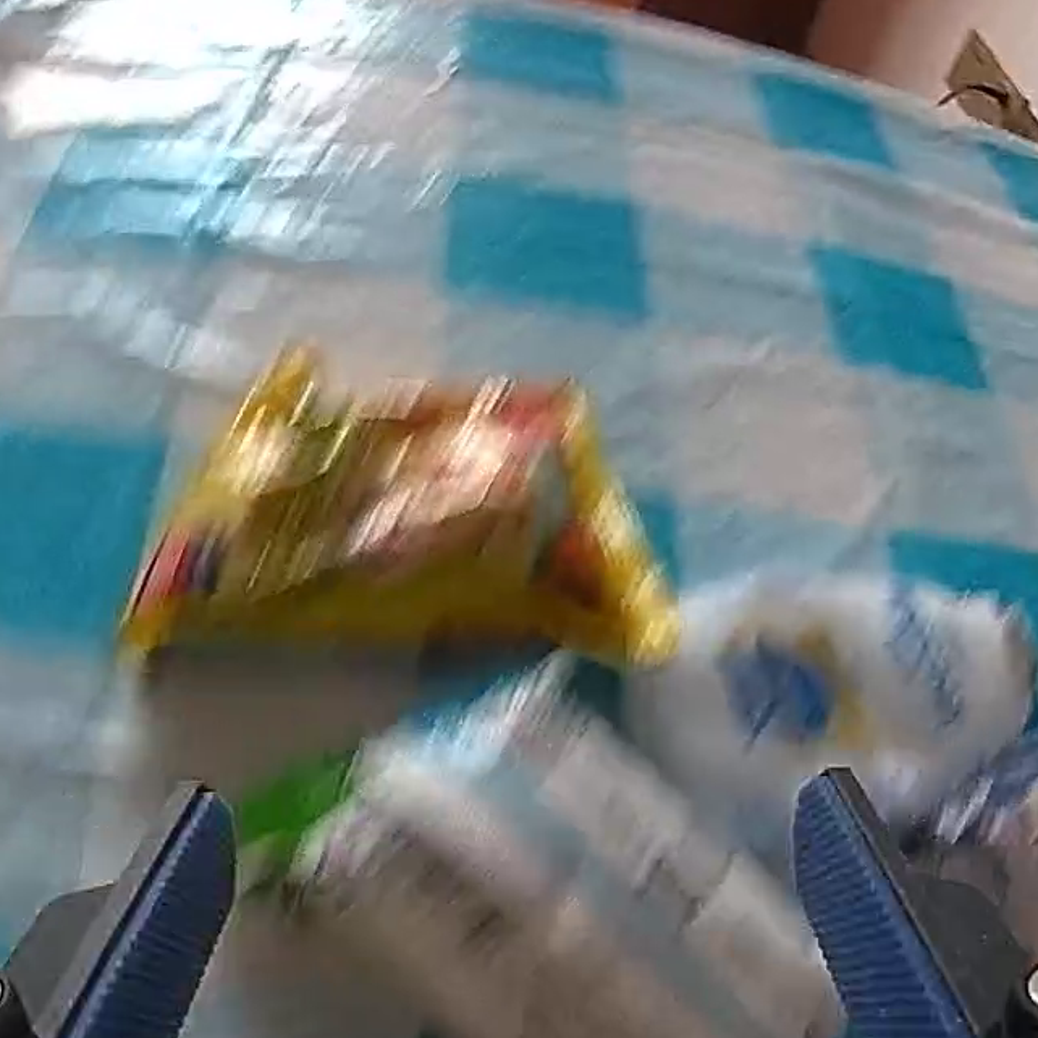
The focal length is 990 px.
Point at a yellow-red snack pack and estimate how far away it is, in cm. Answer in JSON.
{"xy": [400, 518], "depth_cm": 17.7}
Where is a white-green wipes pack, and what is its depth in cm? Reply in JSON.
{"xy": [592, 987], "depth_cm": 13.4}
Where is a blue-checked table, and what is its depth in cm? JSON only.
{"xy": [561, 259], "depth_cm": 26.8}
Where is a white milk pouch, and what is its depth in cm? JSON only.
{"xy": [828, 689], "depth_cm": 18.4}
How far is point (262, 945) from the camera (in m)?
0.155
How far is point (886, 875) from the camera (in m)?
0.092
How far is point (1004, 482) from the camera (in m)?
0.259
